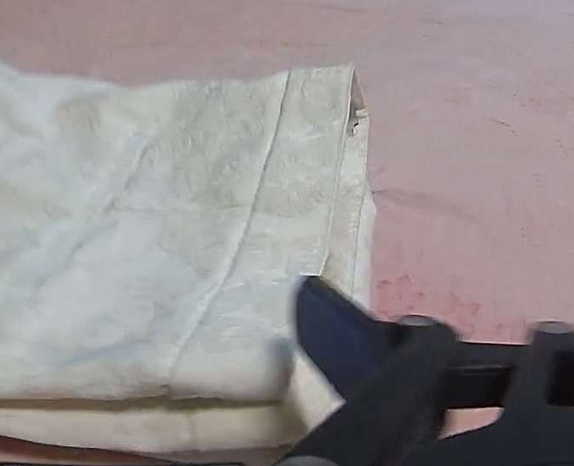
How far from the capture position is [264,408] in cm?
18.6

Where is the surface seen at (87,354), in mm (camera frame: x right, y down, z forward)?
(-61, 39, 193)

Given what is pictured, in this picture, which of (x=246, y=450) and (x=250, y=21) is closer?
(x=246, y=450)

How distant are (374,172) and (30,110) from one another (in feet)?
0.629

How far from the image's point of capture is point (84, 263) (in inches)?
9.43

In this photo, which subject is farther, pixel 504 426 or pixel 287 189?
pixel 287 189

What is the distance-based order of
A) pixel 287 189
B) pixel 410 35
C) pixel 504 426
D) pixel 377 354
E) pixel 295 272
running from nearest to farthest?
pixel 504 426 → pixel 377 354 → pixel 295 272 → pixel 287 189 → pixel 410 35

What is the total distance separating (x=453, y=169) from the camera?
0.347 m

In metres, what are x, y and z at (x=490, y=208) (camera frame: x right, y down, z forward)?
(0.105, -0.010, 0.321)

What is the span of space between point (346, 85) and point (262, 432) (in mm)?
172

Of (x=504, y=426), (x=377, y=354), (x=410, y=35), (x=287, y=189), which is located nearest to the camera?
(x=504, y=426)

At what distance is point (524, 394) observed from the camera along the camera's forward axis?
80mm

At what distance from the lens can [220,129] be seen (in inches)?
11.60

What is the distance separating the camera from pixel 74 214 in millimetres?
268

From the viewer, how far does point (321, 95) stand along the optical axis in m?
0.294

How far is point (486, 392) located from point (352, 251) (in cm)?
15.1

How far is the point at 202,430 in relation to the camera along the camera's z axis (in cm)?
18.8

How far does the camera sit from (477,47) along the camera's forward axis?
0.467 meters

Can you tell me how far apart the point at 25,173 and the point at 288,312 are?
164 millimetres

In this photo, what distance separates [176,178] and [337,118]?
76 millimetres

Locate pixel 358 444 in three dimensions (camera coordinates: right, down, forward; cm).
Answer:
(0.9, 2.4, 7.2)

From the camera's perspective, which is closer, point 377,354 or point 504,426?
point 504,426

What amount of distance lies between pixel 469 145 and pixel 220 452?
0.244 m
